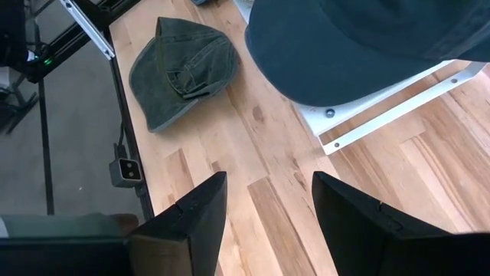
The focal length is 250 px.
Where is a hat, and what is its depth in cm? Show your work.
Position in the image: (184, 68)
Edge pixels: (133, 92), (222, 32)
Apparent size = √((222 − 133)² + (92 − 32)²) = 107 px
Actual size ≈ 21.7 cm
Depth = focal length × actual size / apparent size = 250 × 21.7 / 107 = 50.7 cm
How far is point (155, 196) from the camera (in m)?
0.46
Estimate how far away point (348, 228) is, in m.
0.07
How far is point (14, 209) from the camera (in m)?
1.98
